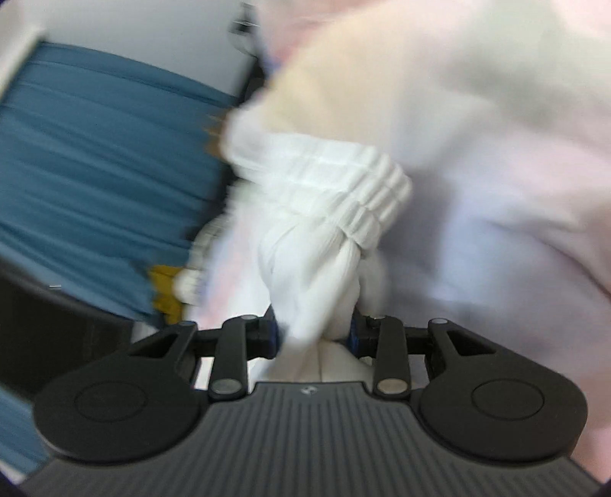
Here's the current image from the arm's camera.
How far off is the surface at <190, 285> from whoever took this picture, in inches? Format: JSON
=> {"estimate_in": 39.6}
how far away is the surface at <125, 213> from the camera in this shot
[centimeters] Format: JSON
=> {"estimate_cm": 135.3}
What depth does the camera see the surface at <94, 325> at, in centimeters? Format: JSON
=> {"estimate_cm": 143.8}
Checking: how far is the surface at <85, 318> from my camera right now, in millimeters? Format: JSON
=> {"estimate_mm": 1412}
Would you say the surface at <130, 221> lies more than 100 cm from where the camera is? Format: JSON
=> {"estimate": true}
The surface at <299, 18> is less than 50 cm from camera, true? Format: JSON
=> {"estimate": true}
